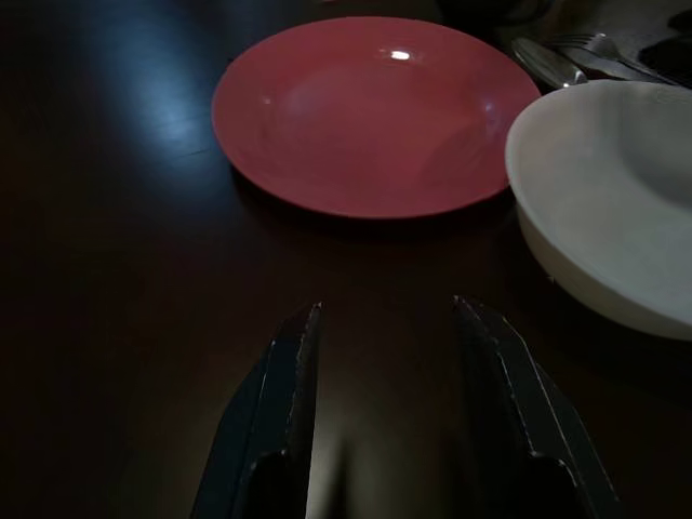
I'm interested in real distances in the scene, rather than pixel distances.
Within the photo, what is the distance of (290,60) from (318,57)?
0.02 m

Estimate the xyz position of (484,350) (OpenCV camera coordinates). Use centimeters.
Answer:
(2.5, 1.7, 8.3)

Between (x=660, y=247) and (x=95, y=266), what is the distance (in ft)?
0.92

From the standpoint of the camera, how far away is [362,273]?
0.686 ft

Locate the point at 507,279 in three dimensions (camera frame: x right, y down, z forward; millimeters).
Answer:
(73, 10, 206)

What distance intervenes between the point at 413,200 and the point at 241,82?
0.16 metres

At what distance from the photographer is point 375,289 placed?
20.3cm

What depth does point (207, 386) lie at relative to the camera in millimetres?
175

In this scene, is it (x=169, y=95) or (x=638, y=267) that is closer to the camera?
(x=638, y=267)

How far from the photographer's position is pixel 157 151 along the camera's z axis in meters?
0.27

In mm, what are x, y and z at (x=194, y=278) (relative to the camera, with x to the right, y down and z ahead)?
(-74, 9, 208)

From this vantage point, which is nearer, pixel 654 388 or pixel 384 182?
pixel 654 388

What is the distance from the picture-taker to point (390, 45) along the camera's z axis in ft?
1.09

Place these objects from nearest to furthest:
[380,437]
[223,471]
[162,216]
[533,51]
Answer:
[223,471] < [380,437] < [162,216] < [533,51]

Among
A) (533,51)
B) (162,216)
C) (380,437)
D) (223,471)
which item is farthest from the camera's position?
(533,51)

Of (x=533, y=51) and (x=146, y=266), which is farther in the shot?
(x=533, y=51)

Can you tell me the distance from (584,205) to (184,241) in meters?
0.21

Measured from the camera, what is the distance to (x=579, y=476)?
0.198 feet

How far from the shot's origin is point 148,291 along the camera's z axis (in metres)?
0.20

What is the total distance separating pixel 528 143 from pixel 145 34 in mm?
330

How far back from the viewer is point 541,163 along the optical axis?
220mm

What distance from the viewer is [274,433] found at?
0.07 meters

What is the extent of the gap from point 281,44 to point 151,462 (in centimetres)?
28.8
